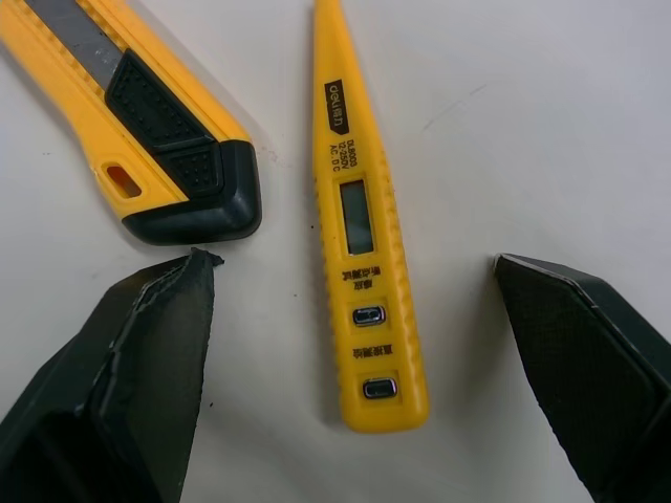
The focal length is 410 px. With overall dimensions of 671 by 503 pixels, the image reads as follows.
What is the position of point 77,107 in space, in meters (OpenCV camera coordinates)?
(-0.065, -0.036, 0.102)

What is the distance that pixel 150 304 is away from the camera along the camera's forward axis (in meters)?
0.07

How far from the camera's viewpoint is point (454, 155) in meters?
0.11

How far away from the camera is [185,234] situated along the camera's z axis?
99 mm

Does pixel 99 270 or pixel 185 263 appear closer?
pixel 185 263

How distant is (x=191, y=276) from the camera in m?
0.08

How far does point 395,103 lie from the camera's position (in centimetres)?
11.5

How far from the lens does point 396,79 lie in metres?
0.12

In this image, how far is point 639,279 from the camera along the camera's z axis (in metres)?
0.10

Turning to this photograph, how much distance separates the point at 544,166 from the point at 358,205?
5.5cm

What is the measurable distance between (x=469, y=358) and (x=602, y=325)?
0.133 ft

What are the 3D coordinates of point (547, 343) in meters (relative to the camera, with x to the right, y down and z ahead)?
(0.040, 0.018, 0.077)

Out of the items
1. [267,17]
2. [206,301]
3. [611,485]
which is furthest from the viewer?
[267,17]

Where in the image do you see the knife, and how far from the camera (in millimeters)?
[135,116], 100 millimeters

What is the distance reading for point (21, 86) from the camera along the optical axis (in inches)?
4.76

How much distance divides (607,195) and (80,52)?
0.14 meters

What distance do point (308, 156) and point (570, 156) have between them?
7.1cm

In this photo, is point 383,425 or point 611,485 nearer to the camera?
point 611,485
